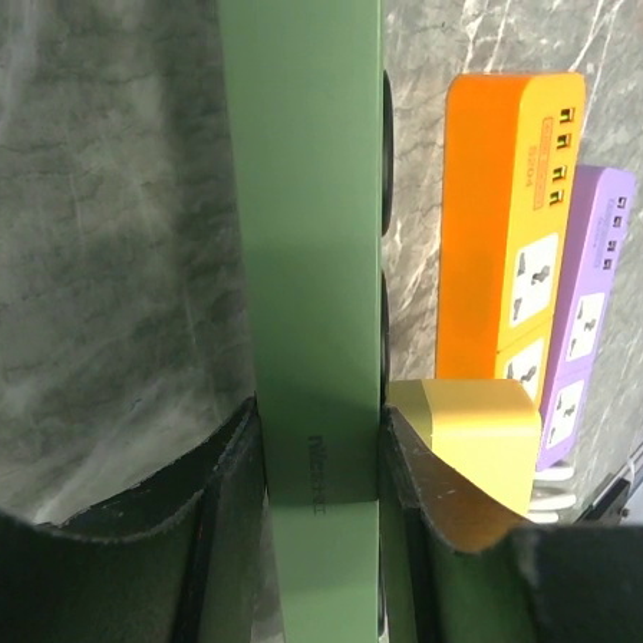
From the lens, the green power strip at (302, 58) is about ten centimetres away.
At full length, the yellow adapter at (513, 135) measures close to ten centimetres.
